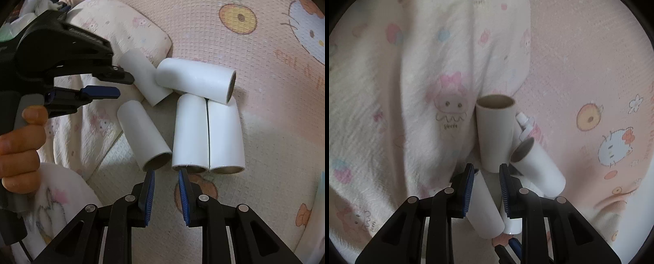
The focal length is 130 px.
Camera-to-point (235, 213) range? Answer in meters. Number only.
0.061

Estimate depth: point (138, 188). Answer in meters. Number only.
0.089

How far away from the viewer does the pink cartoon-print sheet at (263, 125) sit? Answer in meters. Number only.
0.157

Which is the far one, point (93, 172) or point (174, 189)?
point (93, 172)

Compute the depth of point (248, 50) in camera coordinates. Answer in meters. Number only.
0.149

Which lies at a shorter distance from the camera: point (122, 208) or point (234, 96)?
point (122, 208)

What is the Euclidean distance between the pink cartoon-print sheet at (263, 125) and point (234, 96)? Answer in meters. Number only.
0.063

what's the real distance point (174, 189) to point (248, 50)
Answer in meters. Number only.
0.232

